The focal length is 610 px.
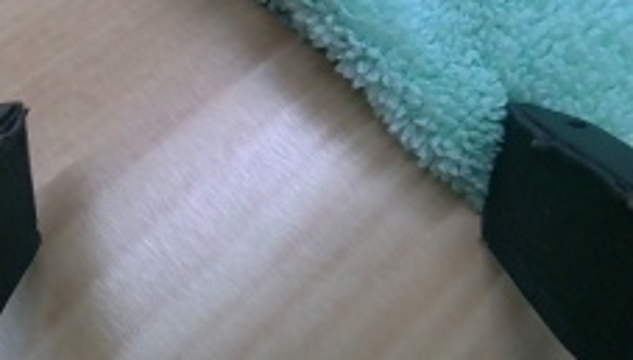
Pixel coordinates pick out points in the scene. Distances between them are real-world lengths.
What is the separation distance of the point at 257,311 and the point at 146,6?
6.4 centimetres

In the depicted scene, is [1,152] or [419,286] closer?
[1,152]

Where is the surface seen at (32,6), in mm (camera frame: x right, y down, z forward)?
(-58, -35, 115)

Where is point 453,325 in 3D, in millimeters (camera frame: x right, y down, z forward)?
(22, 23, 104)

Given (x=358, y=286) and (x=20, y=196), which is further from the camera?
(x=358, y=286)

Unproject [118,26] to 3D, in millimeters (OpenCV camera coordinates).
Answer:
(-40, -31, 115)

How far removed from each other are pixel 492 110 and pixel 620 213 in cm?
2.7

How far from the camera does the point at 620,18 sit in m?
0.104

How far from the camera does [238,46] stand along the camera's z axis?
0.383 ft

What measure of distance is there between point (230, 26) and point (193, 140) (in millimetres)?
25

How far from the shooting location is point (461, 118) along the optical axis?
0.304ft

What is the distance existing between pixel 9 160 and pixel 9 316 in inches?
1.31

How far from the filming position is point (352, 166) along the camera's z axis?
111 millimetres

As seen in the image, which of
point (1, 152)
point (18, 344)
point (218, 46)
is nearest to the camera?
point (1, 152)

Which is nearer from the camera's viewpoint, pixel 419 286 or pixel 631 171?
pixel 631 171

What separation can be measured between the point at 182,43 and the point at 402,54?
4.5cm

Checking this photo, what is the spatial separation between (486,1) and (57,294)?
8.8cm

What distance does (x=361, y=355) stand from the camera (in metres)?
0.101

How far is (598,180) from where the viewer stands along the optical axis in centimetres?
7.5

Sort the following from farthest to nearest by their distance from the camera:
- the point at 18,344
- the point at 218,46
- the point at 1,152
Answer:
1. the point at 218,46
2. the point at 18,344
3. the point at 1,152

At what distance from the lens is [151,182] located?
0.106 meters

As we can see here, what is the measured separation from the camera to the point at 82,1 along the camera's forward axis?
0.116 meters

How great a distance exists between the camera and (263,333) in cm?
10.0
